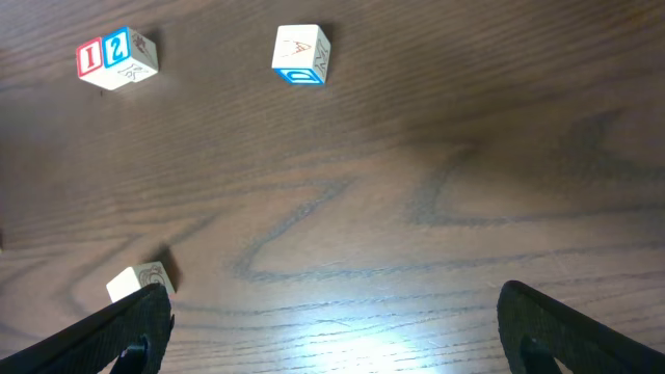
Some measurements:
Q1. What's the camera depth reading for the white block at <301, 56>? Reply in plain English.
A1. The white block at <301, 56> appears at a camera distance of 22.3 centimetres.

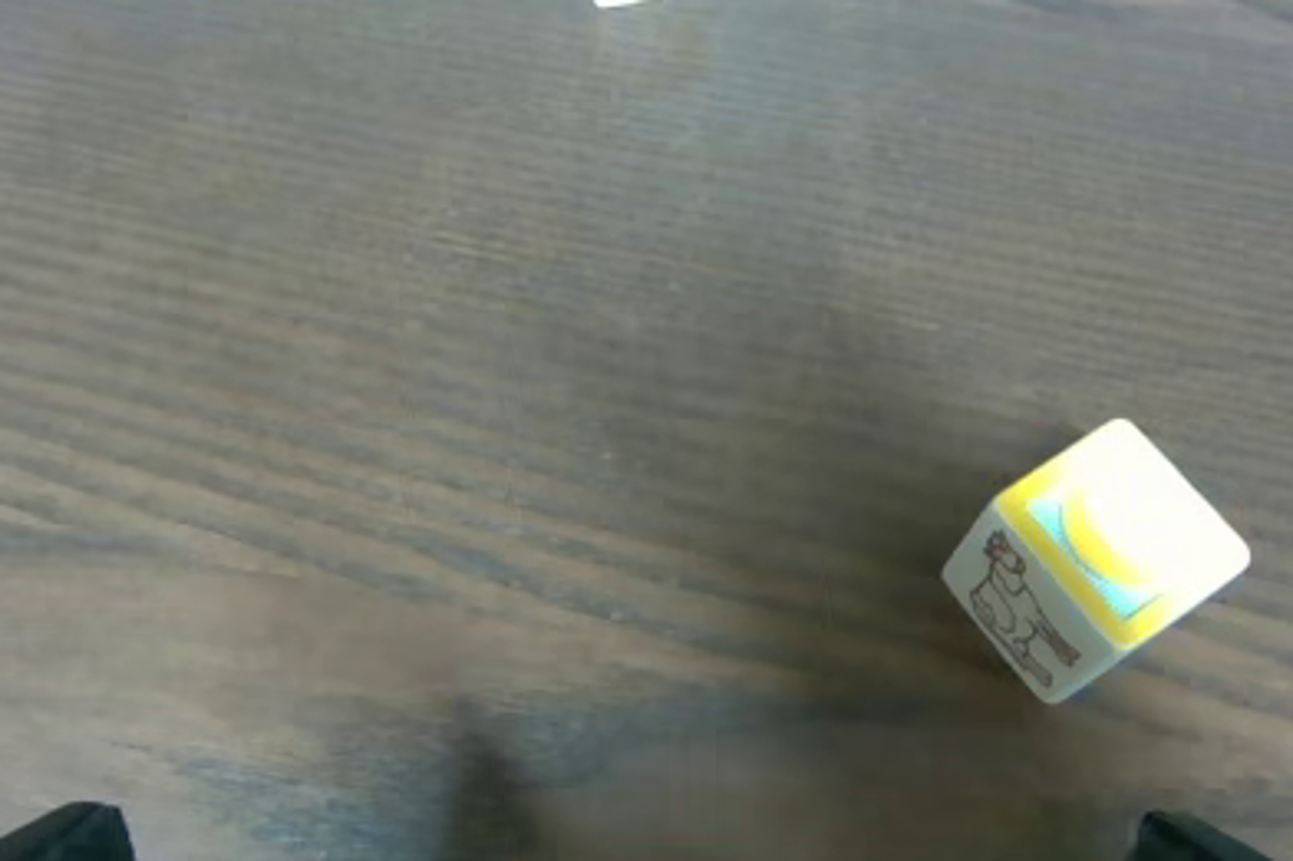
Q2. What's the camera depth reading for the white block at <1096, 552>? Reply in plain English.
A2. The white block at <1096, 552> appears at a camera distance of 16.2 centimetres.

